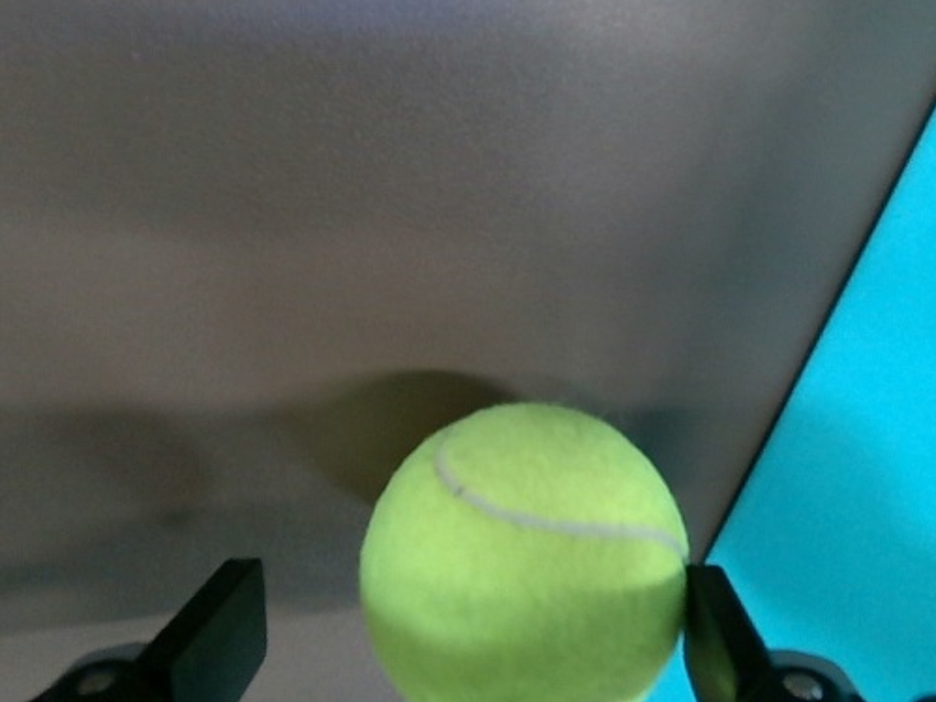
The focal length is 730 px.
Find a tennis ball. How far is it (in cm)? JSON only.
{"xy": [526, 549], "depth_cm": 12.7}
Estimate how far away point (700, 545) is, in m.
0.24
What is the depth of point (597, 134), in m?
0.15
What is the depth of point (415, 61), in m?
0.13
